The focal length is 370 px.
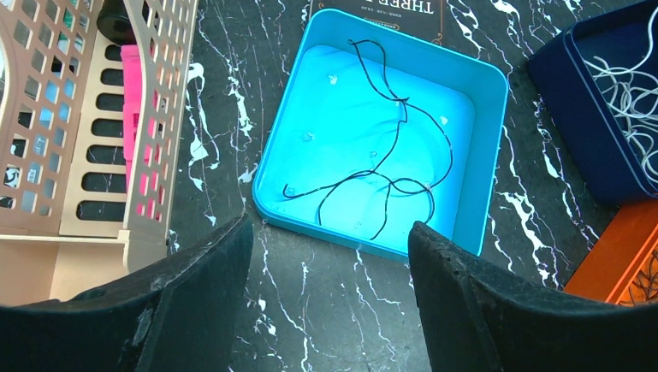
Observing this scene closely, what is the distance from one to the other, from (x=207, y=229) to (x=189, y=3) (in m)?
0.204

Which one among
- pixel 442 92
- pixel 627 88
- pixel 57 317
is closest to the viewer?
pixel 57 317

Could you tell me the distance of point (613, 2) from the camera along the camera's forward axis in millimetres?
438

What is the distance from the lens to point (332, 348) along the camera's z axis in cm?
31.0

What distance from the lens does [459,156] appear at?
0.361m

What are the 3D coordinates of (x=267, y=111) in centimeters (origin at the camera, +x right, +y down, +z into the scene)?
(-5.7, -6.9, 34.3)

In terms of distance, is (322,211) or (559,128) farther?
(559,128)

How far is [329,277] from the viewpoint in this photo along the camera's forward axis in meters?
0.321

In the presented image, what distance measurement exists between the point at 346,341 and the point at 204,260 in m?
0.247

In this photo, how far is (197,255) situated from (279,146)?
0.787 feet

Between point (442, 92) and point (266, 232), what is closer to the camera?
point (266, 232)

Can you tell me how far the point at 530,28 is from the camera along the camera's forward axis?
1.347 feet

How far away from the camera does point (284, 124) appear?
1.117 feet

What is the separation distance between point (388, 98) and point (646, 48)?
13.15 inches

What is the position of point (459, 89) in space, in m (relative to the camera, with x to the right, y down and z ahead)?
(0.133, -0.098, 0.371)

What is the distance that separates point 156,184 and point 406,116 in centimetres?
22.7

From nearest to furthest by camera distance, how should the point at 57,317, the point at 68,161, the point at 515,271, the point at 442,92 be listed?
the point at 57,317 < the point at 68,161 < the point at 515,271 < the point at 442,92

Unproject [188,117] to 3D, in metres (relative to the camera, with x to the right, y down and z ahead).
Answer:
(-0.125, -0.061, 0.331)

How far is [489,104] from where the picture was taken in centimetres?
34.4

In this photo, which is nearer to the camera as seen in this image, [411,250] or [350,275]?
[411,250]

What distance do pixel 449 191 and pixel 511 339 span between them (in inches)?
11.83

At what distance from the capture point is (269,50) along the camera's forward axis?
356 millimetres

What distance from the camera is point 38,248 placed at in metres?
0.265
